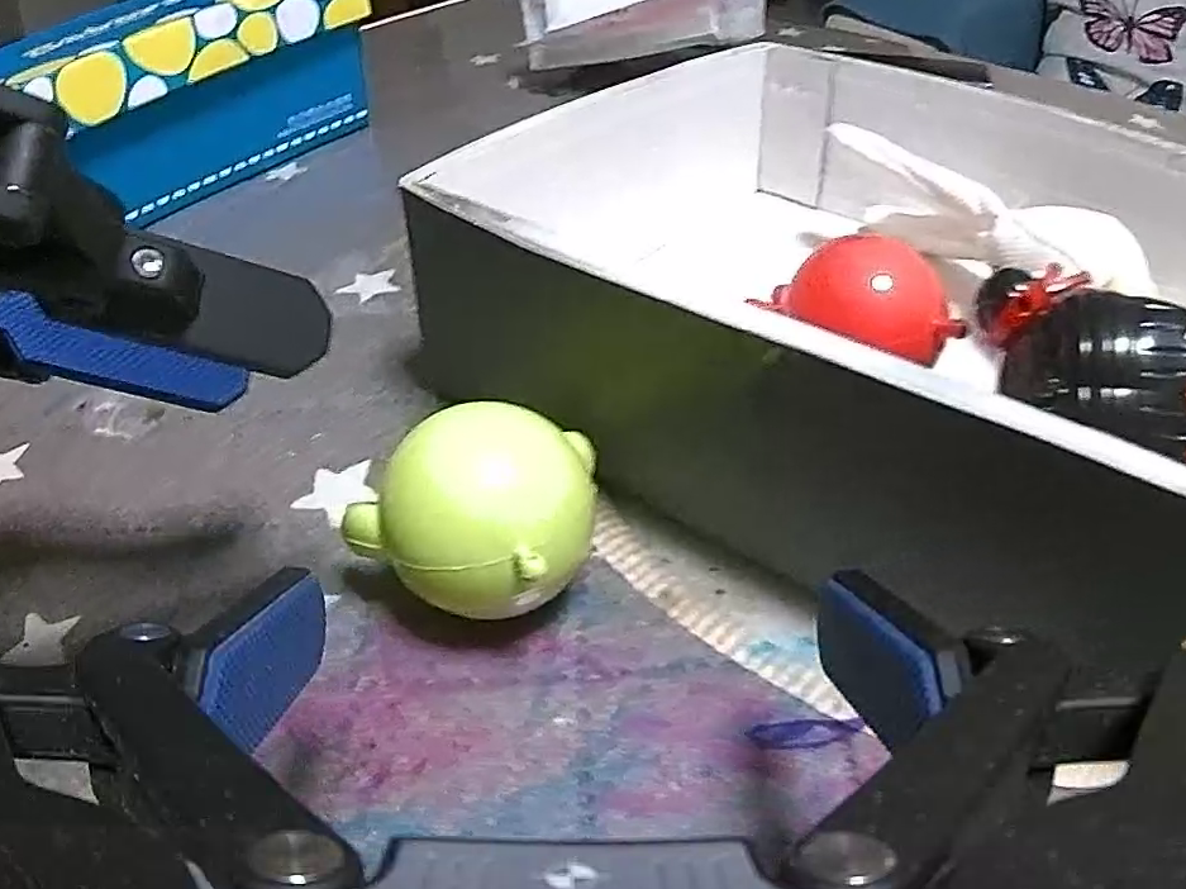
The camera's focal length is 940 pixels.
> Is the round green rubber pig toy at 481,516 found to the left or right of the white plush bunny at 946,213 in this wrist-cam image?
left
> For the red toy at 868,286 to end up at the round green rubber pig toy at 481,516, does it shift right or left?
left
> Moving the red toy at 868,286 toward the round green rubber pig toy at 481,516: up or down, as seen in the picture?
down
> Compared with the round green rubber pig toy at 481,516, is the white plush bunny down or up in the picture?
up
> Would the round green rubber pig toy at 481,516 be narrow enough to fit between fingers spread 10 centimeters apart?
yes
> The round green rubber pig toy at 481,516 is where the white plush bunny needs to go. Does it have to move closer to the camera or farther from the camera?
closer
